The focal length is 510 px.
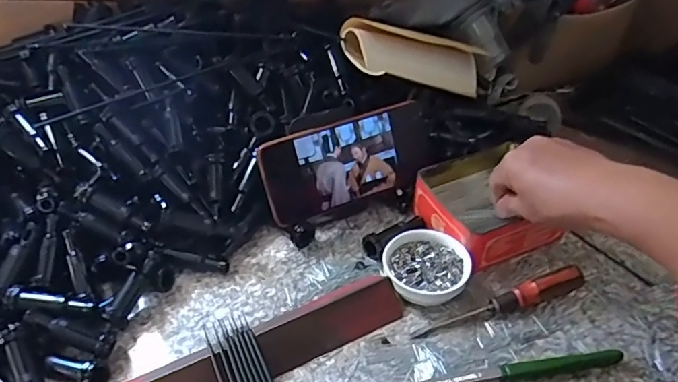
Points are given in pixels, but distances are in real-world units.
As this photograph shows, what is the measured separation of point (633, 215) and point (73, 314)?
0.41 metres

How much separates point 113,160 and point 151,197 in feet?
0.16

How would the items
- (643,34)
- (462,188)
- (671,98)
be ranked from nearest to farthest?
(462,188) < (671,98) < (643,34)

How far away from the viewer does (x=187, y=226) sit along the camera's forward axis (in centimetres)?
44.6

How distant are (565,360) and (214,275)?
0.30 m

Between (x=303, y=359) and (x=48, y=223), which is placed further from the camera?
(x=48, y=223)

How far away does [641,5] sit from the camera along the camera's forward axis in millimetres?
844

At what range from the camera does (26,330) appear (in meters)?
0.38

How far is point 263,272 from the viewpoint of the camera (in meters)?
0.46

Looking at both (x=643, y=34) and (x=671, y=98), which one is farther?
(x=643, y=34)

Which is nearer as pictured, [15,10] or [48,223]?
[48,223]

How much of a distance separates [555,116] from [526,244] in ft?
0.82

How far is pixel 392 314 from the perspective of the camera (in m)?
0.42

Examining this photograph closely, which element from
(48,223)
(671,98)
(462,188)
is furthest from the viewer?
(671,98)

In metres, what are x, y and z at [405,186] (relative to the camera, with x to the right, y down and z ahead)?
(0.068, -0.003, 0.528)

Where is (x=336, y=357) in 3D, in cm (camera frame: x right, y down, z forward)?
(-0.2, 13.1, 39.3)

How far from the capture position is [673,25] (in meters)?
0.83

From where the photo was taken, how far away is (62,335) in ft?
1.24

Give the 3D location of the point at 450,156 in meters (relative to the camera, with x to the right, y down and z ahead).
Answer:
(0.113, -0.034, 0.533)

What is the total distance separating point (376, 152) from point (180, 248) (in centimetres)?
20.3

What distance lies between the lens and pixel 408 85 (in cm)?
57.7

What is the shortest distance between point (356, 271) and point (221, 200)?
0.14 metres

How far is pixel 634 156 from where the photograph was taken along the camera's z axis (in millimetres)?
639
